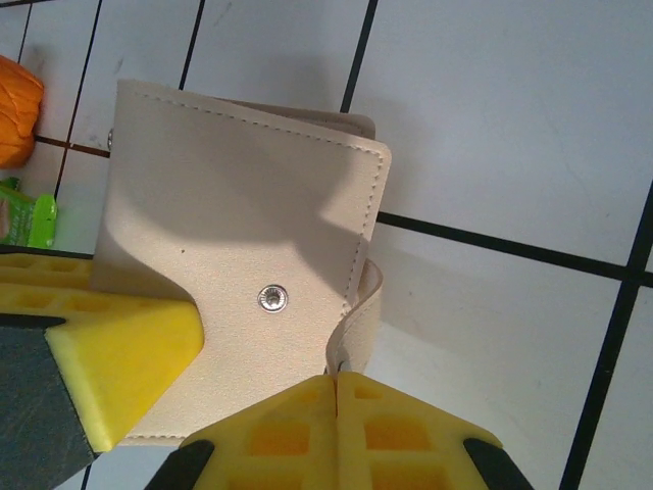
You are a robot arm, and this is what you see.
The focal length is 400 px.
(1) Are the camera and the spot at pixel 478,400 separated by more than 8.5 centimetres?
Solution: Yes
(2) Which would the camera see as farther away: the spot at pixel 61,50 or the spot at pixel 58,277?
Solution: The spot at pixel 61,50
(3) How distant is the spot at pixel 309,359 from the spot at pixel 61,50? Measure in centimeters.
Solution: About 28.4 centimetres
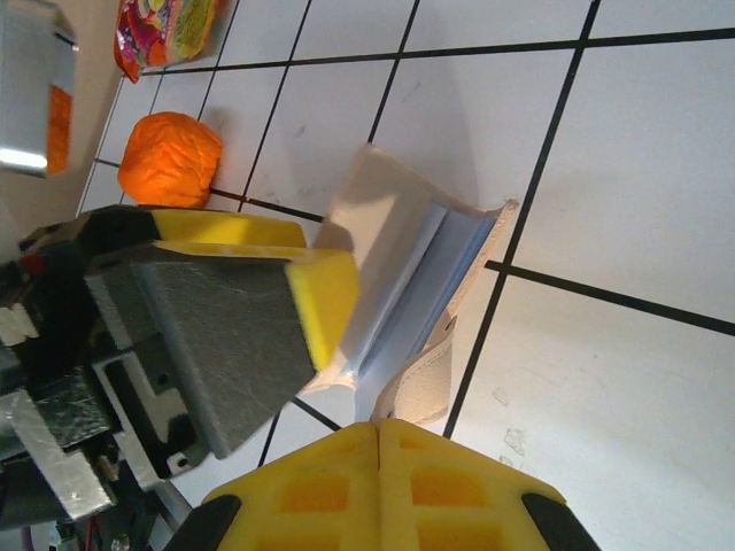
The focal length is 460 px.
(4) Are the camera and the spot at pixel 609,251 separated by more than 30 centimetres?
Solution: No
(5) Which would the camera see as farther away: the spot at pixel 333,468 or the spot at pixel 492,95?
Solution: The spot at pixel 492,95
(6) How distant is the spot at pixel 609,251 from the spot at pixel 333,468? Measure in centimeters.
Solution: About 14.1 centimetres
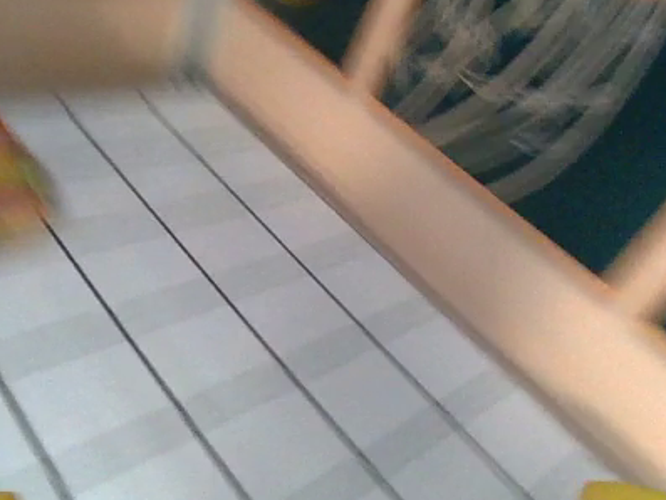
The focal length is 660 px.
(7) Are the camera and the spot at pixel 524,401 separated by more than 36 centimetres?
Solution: Yes
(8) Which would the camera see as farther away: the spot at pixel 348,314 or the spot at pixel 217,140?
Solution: The spot at pixel 217,140
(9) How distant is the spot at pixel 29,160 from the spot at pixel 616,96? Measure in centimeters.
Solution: About 48.7 centimetres
